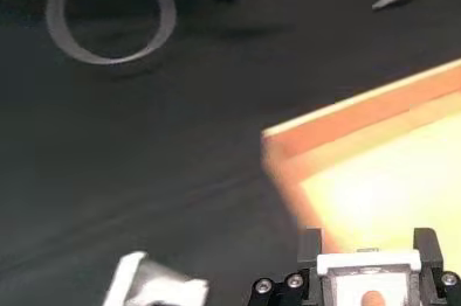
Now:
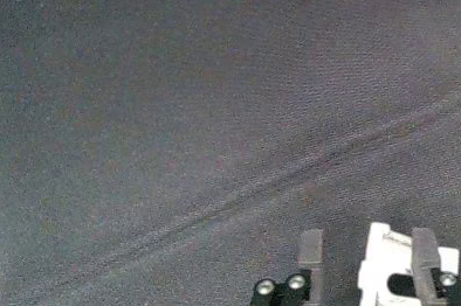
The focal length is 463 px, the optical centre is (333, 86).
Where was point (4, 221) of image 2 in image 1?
out of view
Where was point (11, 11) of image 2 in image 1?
out of view
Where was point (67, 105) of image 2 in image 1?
out of view
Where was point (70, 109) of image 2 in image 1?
out of view
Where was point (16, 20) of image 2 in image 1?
out of view
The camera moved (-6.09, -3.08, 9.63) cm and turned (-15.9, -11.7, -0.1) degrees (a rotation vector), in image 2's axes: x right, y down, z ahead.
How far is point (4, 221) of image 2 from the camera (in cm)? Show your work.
Match in image 1: out of view, so can't triangulate
Depth by eye ~ 21.3 cm
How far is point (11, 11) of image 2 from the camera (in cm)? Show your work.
Match in image 1: out of view, so can't triangulate
Depth by eye ~ 26.7 cm
